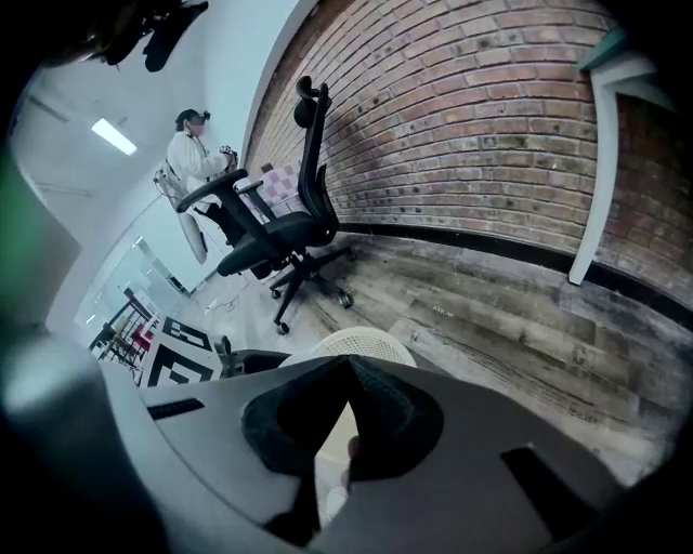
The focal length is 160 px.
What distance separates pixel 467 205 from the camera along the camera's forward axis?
23.63 inches

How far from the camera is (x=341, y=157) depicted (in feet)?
3.036

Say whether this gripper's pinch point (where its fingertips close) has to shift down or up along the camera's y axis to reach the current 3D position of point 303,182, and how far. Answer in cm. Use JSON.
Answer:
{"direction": "up", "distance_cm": 42.0}

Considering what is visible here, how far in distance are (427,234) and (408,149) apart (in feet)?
1.507

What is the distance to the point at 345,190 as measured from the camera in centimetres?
113.5

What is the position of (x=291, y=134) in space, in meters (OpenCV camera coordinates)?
(-0.474, -1.147, 1.054)

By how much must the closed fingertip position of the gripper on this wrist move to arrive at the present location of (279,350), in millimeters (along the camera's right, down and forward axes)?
(-346, 328, 641)

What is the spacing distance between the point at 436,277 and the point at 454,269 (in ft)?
0.300

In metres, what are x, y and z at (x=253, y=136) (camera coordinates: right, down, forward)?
(-1.164, -1.678, 1.464)

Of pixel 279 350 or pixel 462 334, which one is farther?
pixel 279 350

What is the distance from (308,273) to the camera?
34.01 inches

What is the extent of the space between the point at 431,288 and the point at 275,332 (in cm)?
84.4

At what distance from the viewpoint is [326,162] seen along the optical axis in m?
1.052

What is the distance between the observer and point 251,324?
1.017 metres

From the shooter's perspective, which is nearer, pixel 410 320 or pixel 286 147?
pixel 410 320

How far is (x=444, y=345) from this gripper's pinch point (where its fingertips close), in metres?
0.518

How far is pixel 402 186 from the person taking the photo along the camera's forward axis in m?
0.785

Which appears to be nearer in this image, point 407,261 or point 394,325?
point 394,325

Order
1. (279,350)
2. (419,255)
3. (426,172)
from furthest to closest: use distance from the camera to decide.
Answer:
1. (419,255)
2. (279,350)
3. (426,172)

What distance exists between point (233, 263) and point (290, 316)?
0.459m

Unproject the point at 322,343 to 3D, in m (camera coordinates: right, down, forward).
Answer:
(-0.068, 0.169, 0.380)

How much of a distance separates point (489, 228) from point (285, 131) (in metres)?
1.618

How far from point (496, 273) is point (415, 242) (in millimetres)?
487

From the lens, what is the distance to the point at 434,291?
644 millimetres

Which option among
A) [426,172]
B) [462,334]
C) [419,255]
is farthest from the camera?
[419,255]

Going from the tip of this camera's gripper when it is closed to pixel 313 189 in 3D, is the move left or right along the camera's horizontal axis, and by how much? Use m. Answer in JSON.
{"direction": "left", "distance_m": 0.140}

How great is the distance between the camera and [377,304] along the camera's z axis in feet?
2.379
